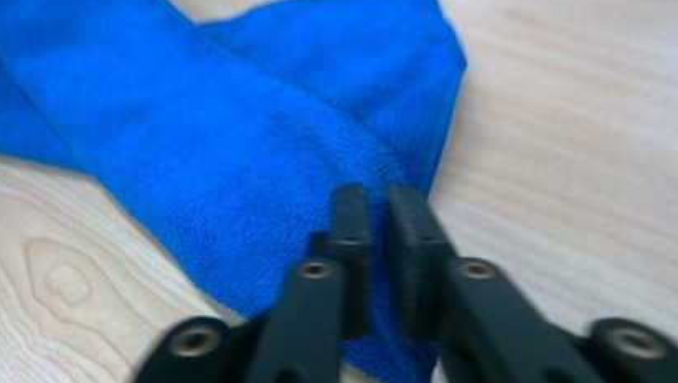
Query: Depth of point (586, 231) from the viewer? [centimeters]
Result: 12.3 centimeters.
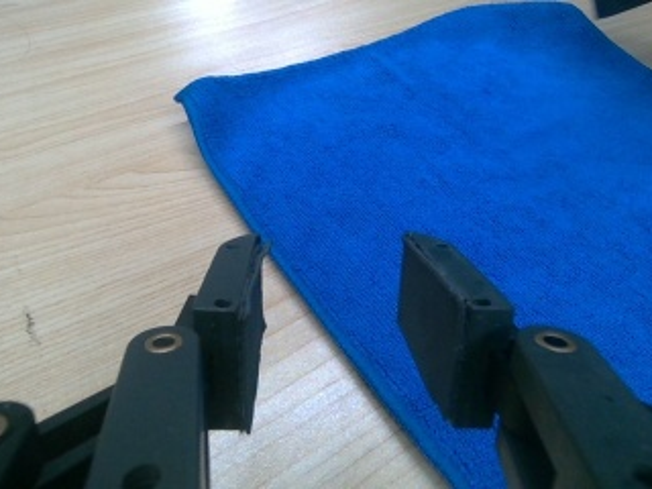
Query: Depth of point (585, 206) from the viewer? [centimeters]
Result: 22.8 centimeters.
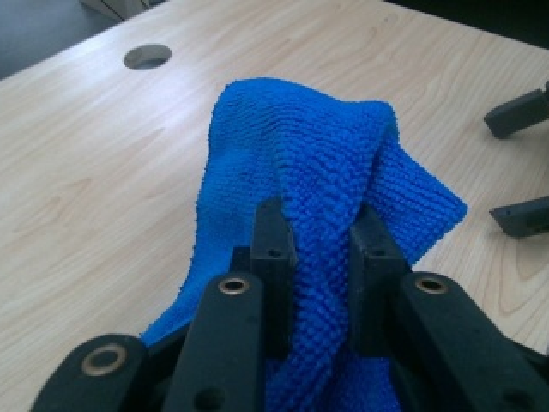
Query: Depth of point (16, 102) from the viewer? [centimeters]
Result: 34.4 centimeters.
